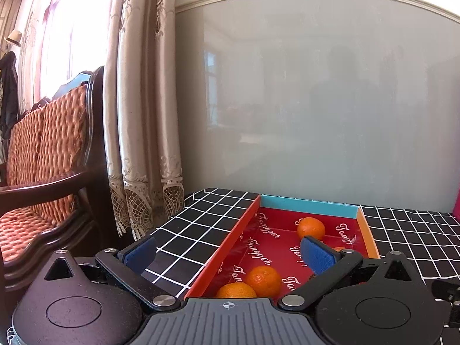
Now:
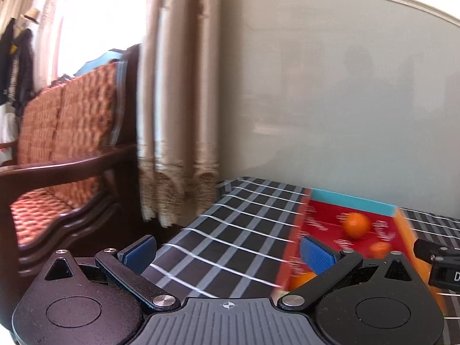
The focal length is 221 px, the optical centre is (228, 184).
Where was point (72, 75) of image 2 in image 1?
[51, 98]
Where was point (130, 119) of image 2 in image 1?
[100, 139]
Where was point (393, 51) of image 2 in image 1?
[353, 44]
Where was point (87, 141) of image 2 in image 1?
[64, 162]
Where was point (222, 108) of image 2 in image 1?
[184, 122]
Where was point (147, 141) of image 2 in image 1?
[113, 159]
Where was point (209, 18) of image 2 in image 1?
[164, 35]
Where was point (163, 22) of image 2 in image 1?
[120, 43]
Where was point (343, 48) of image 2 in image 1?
[298, 48]
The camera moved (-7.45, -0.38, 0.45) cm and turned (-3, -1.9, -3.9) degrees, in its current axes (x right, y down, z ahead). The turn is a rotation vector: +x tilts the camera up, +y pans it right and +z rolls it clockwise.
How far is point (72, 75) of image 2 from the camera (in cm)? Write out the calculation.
In image 1: (51, 98)
Lens distortion: too large to triangulate
Depth by eye ≈ 78.5 cm
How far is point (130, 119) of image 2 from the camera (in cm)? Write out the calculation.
In image 1: (100, 139)
Lens distortion: too large to triangulate
Depth by eye ≈ 58.3 cm
